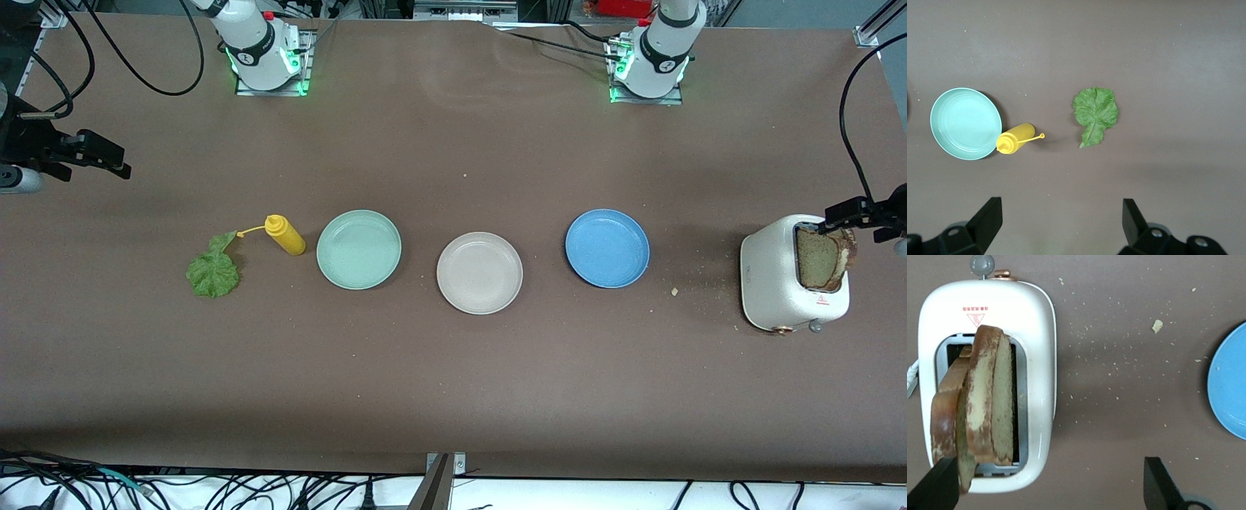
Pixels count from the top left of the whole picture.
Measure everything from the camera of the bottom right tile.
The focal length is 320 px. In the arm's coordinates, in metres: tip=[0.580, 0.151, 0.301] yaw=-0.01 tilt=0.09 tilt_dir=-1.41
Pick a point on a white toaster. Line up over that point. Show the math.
White toaster: at (1039, 341)
Where the gripper would land: (1061, 349)
Error right in the image ≈ -0.018 m
Error up in the image ≈ 0.039 m
Image right, in the arm's axes = (cos(yaw), sin(yaw)) = (cos(-0.01), sin(-0.01)) = (1.000, -0.010)
Image up, in the arm's axes = (-sin(yaw), cos(yaw)) = (0.010, 1.000)
Move = error right × image right + error up × image up = -0.018 × (1.000, -0.010) + 0.039 × (0.010, 1.000) = (-0.018, 0.039) m
New position = tip + move = (0.580, 0.151) + (-0.018, 0.039) = (0.562, 0.190) m
Length of the move = √((-0.018)² + 0.039²) = 0.043 m
Lined up to begin with (within 0.02 m)? 0.043 ≥ 0.02, so no
